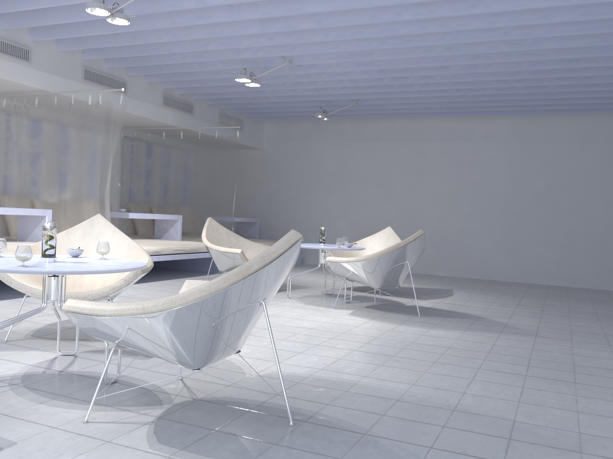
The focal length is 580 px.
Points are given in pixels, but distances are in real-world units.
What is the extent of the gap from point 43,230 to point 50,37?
3.85 meters

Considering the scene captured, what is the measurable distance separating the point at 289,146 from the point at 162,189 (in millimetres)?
2830

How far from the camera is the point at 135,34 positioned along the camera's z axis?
5797 mm

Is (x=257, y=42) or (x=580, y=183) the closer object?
(x=257, y=42)

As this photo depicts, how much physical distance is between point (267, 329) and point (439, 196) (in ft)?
18.9

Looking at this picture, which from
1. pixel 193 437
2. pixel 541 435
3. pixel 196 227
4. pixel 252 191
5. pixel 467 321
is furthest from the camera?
pixel 252 191

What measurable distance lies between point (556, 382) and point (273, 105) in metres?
6.54

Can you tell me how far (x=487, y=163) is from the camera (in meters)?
8.86

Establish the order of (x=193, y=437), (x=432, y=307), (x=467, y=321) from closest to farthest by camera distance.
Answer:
(x=193, y=437) → (x=467, y=321) → (x=432, y=307)

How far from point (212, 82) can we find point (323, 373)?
538 centimetres

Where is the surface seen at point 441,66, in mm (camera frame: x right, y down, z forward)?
(1479, -1783, 6285)

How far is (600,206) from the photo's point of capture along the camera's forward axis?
8.22m

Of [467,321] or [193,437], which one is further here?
[467,321]

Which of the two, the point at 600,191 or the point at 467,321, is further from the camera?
the point at 600,191

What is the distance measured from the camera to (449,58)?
19.4ft

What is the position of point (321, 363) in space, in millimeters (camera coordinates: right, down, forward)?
(85, 747, 3198)

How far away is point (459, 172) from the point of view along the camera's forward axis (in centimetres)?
904

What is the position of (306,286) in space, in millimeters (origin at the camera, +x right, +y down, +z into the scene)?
(5, 670, 6779)

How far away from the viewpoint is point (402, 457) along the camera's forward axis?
6.45 ft

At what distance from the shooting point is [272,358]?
3.26m

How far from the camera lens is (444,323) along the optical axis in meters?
4.71

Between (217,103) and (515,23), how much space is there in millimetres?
5056

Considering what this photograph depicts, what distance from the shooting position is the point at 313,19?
5002 mm
